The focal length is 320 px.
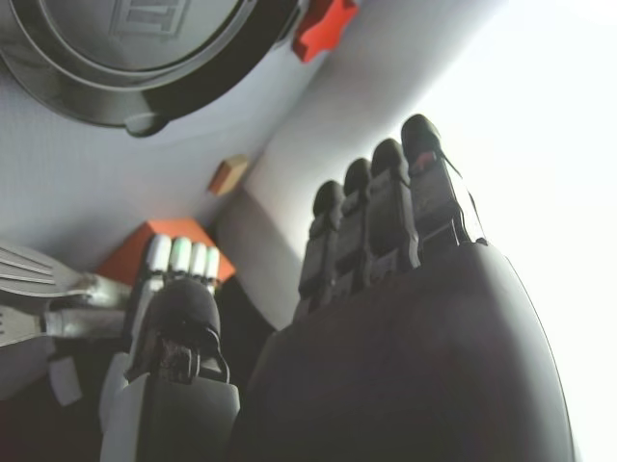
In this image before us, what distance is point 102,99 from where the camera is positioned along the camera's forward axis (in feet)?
0.546

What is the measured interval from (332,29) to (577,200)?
28.6 cm

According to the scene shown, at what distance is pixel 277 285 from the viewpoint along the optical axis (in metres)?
0.526

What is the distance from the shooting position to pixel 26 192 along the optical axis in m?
0.203

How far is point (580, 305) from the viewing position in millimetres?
363

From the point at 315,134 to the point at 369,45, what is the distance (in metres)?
0.112

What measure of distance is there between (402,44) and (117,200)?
30.0cm

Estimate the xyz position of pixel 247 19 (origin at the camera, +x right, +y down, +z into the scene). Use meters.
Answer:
(-0.052, -0.143, 0.200)

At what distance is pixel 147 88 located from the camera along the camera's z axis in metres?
0.189

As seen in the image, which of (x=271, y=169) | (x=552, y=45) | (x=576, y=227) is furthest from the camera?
(x=271, y=169)

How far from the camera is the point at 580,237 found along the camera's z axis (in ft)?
1.090

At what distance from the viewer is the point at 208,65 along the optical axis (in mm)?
208

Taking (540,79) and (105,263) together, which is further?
(105,263)

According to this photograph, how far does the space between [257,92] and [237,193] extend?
21.0cm

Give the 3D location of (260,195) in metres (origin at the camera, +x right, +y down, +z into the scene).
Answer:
(-0.101, -0.073, 0.464)

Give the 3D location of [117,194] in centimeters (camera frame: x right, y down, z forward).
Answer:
(-18.5, -4.4, 27.5)

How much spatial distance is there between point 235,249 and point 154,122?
1.149 ft

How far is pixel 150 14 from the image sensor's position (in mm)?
154

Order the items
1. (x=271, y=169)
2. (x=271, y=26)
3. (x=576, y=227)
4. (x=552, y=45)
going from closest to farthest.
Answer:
(x=271, y=26) → (x=552, y=45) → (x=576, y=227) → (x=271, y=169)

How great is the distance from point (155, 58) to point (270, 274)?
1.244 ft

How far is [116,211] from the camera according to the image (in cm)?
29.7

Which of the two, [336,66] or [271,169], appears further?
[271,169]

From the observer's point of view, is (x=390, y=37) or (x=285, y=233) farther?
(x=285, y=233)
